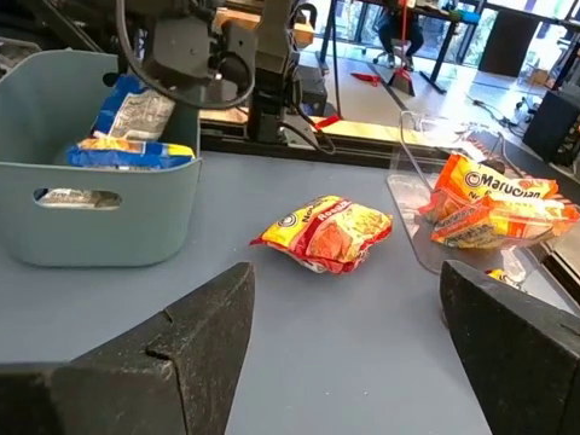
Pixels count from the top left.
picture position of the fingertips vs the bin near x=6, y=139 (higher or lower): lower
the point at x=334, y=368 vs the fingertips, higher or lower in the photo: lower
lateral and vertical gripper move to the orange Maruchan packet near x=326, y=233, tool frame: left by 0.4 centimetres and down by 9.9 centimetres
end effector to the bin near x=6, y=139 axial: 26.5 centimetres
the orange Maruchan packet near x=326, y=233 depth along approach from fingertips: 26.3 centimetres
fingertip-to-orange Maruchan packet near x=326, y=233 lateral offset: left by 0.4 centimetres
